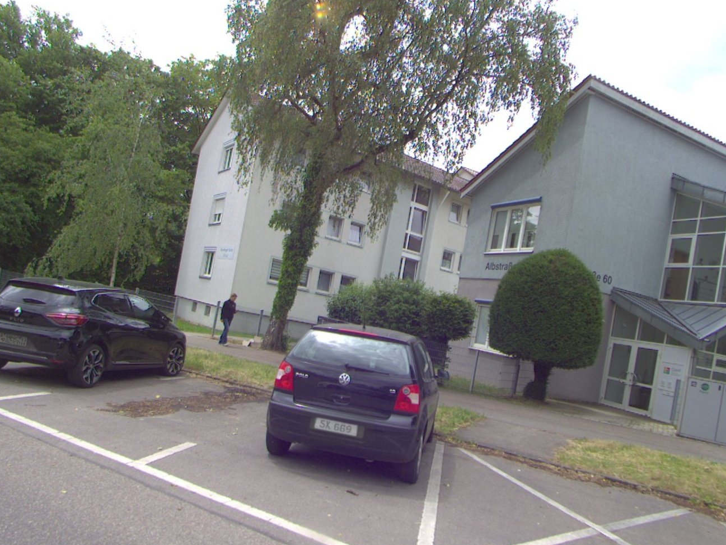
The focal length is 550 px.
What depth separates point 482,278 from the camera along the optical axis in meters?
20.2

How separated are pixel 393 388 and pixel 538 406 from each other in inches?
370

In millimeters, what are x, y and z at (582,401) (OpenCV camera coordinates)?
(6861, 3876, 16963)

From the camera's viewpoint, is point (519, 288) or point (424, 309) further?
point (424, 309)

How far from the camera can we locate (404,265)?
28.4 metres

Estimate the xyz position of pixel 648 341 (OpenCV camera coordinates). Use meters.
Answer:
(8.58, 1.99, 16.45)

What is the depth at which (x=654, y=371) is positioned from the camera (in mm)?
18433

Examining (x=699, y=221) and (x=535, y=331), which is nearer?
(x=535, y=331)

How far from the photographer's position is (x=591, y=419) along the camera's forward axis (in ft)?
40.1

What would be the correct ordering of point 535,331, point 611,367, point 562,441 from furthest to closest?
point 611,367, point 535,331, point 562,441

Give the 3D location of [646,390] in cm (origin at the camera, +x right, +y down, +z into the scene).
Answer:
(945, 376, 1810)

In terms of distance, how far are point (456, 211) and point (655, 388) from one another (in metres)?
17.3

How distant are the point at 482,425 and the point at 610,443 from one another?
2058 millimetres

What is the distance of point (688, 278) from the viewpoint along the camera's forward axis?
19.0 metres

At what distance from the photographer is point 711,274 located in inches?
785

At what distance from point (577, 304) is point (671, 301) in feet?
22.9

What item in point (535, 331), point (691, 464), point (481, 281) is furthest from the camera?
point (481, 281)

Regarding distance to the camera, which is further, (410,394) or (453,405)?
(453,405)

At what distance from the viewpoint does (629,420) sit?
1371 cm

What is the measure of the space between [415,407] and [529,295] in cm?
963

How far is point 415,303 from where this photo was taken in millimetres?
15464

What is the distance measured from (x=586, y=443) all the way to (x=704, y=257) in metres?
14.3

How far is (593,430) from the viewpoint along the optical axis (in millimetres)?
10515
